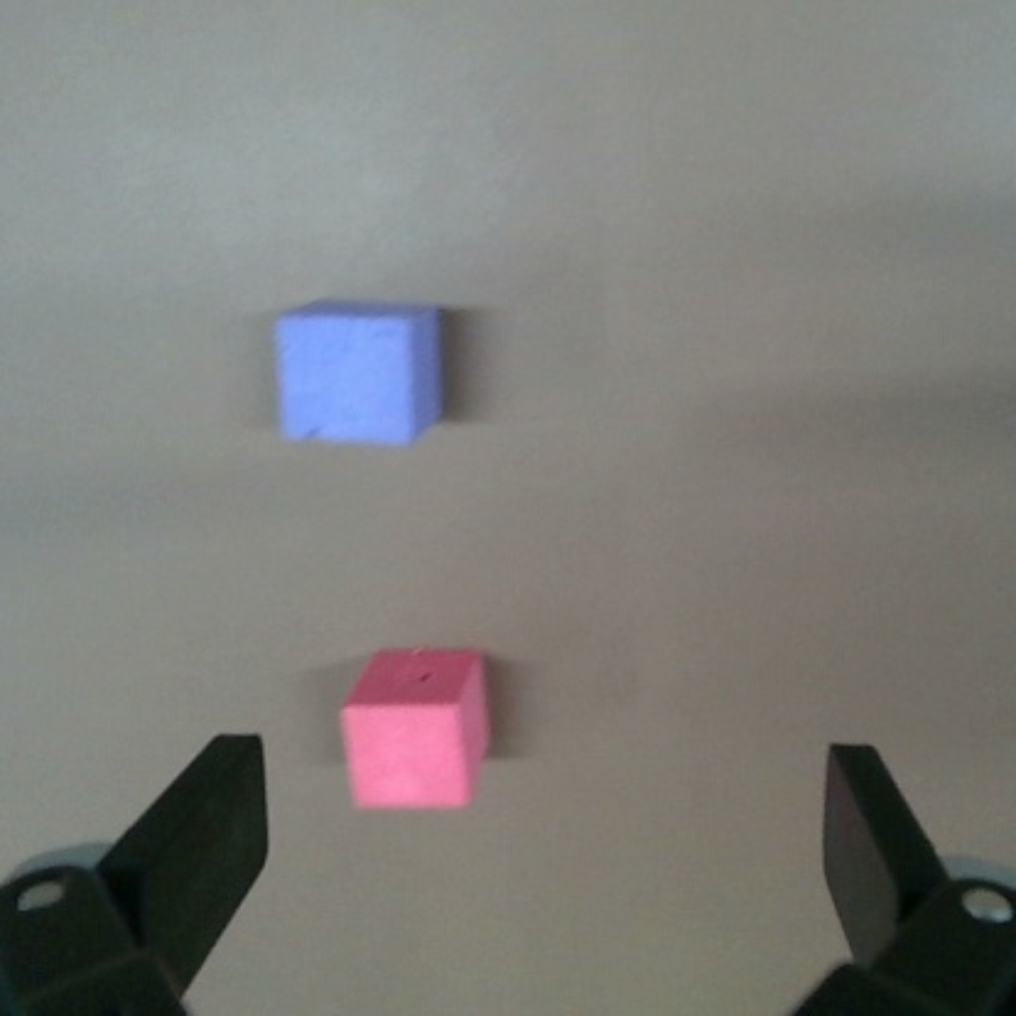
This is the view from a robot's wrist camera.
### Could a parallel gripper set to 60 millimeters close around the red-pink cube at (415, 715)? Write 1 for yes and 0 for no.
0

